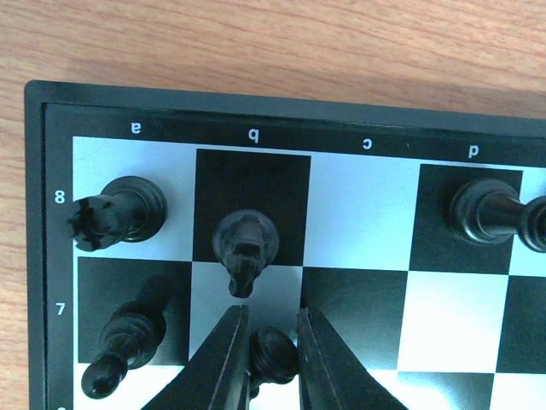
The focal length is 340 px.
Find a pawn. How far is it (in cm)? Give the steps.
Location: (488, 213)
Edges: (495, 242), (504, 182)
Apparent size = √((504 - 495)² + (242 - 182)²) = 61 px
Actual size ≈ 1.6 cm
Depth = focal length × actual size / apparent size = 340 × 1.6 / 61 = 8.9 cm
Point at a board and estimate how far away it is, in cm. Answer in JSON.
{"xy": [440, 313], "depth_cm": 10.0}
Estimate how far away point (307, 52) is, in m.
0.11
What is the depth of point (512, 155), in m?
0.10
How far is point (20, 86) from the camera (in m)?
0.10
